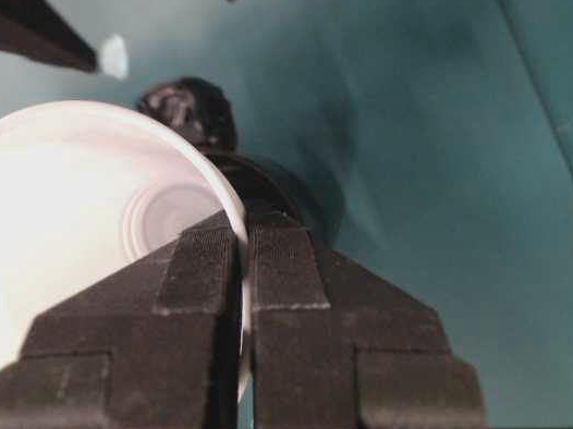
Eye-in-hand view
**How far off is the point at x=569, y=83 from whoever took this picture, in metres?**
The point at x=569, y=83 sits about 0.272 m away.

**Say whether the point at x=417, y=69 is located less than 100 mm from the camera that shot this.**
nope

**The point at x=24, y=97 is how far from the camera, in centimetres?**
About 31.5 cm from the camera.

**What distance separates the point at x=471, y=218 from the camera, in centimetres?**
Looks like 27.9 cm.

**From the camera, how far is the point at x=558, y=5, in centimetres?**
27.2 cm or so.

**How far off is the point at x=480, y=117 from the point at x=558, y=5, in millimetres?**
roughly 50 mm

